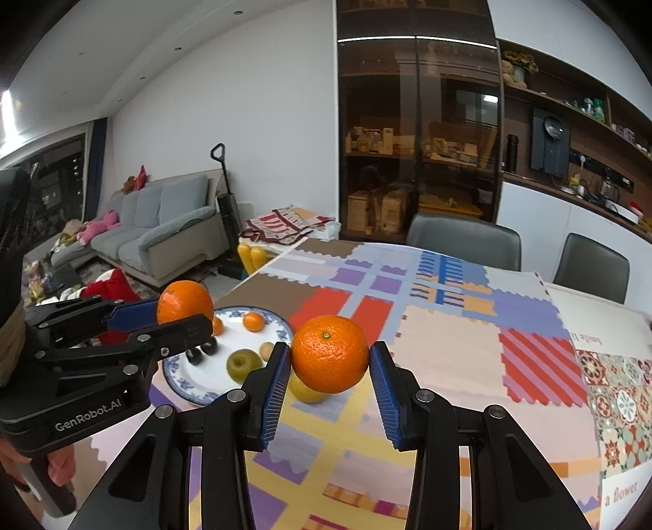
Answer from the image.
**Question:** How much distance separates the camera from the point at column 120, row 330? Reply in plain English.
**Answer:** Roughly 0.12 metres from the viewpoint.

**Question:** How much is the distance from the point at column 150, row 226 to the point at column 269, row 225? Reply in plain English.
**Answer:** ~1.76 metres

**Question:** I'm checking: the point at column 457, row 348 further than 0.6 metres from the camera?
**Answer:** nope

